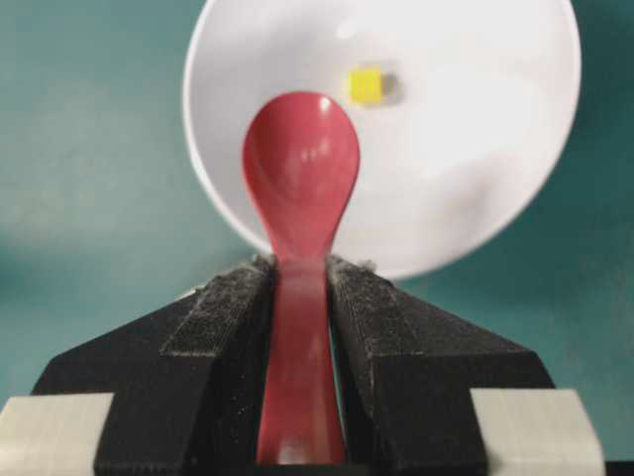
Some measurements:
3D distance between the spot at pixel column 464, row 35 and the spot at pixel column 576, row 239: 4.1 inches
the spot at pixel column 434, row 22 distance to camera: 11.5 inches
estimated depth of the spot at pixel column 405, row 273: 9.4 inches
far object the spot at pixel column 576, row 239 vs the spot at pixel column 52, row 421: the spot at pixel column 576, row 239
